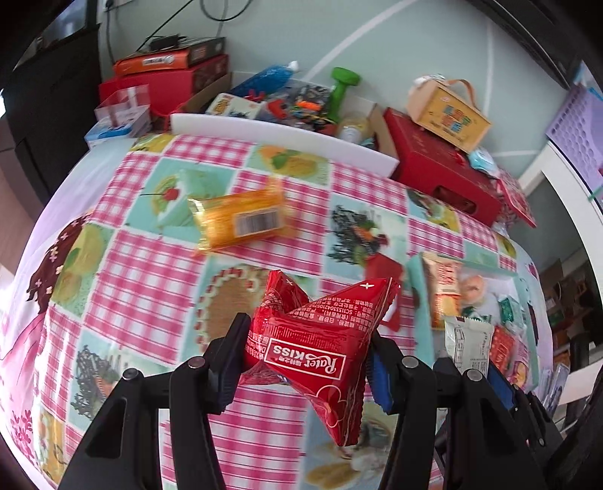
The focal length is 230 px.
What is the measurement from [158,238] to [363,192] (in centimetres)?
27.6

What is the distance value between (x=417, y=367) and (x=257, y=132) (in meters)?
0.371

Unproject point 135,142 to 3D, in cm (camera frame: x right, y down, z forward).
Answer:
(-26.5, -18.7, 26.7)

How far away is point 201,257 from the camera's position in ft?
0.748

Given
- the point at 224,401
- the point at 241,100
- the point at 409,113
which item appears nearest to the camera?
the point at 224,401

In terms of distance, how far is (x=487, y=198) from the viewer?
418mm

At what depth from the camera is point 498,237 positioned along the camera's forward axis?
364mm

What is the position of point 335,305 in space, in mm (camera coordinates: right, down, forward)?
(14, 18, 88)

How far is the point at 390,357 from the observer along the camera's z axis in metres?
0.079

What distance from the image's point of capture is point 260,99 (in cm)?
45.0

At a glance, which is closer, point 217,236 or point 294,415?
point 294,415

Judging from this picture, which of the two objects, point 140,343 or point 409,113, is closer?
point 140,343

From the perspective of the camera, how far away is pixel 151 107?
1.202ft

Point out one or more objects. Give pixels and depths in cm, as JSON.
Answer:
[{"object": "red Rater Kiss pouch", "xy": [317, 346], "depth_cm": 7.7}]

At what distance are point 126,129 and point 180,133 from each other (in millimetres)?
147

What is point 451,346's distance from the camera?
0.440ft

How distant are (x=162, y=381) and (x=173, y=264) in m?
0.176

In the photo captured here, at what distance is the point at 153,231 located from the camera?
0.745 ft
